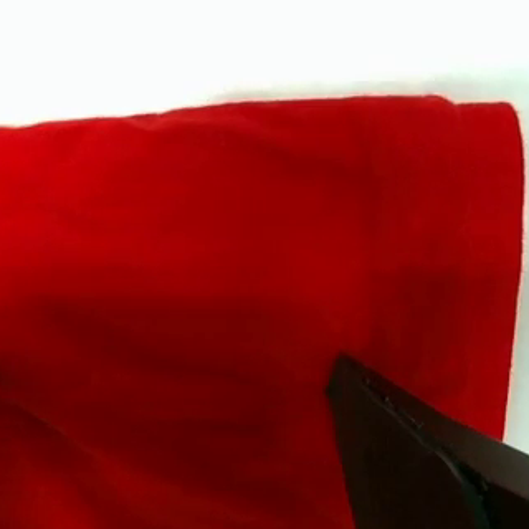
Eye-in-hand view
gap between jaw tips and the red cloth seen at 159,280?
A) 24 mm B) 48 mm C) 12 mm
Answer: A
